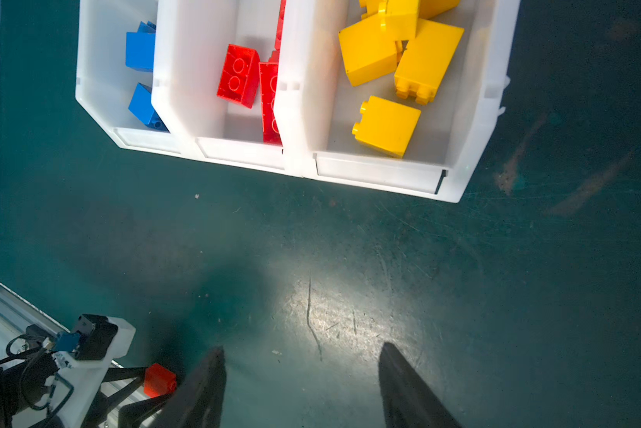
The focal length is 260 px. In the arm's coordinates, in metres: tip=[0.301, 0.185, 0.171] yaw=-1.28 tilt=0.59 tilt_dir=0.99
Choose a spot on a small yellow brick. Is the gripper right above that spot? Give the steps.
Small yellow brick: pixel (370, 52)
Going straight down, the gripper lands at: (360, 267)
Gap right in the image ~ 0.012 m
Gap up in the image ~ 0.161 m
Image right, in the arm's axes = (cos(yaw), sin(yaw)) = (cos(-1.28), sin(-1.28)) = (0.287, -0.958)
Image up, in the arm's axes = (-sin(yaw), cos(yaw)) = (0.958, 0.287)
Move = gap right * image right + gap up * image up = 0.012 * (0.287, -0.958) + 0.161 * (0.958, 0.287) = (0.158, 0.035) m
New position = tip + move = (0.301, 0.185) + (0.158, 0.035) = (0.459, 0.220) m
Distance to move = sqrt(0.158**2 + 0.035**2) = 0.162 m
Lined up (within 0.02 m)? 0.162 >= 0.02, so no
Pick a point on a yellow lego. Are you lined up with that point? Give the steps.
Yellow lego: pixel (385, 128)
Going straight down, the gripper lands at: (360, 267)
Gap right in the image ~ 0.024 m
Gap up in the image ~ 0.107 m
Image right, in the arm's axes = (cos(yaw), sin(yaw)) = (cos(-1.28), sin(-1.28)) = (0.287, -0.958)
Image up, in the arm's axes = (-sin(yaw), cos(yaw)) = (0.958, 0.287)
Move = gap right * image right + gap up * image up = 0.024 * (0.287, -0.958) + 0.107 * (0.958, 0.287) = (0.109, 0.008) m
New position = tip + move = (0.301, 0.185) + (0.109, 0.008) = (0.410, 0.193) m
Distance to move = sqrt(0.109**2 + 0.008**2) = 0.109 m
Lined up (within 0.02 m)? 0.109 >= 0.02, so no
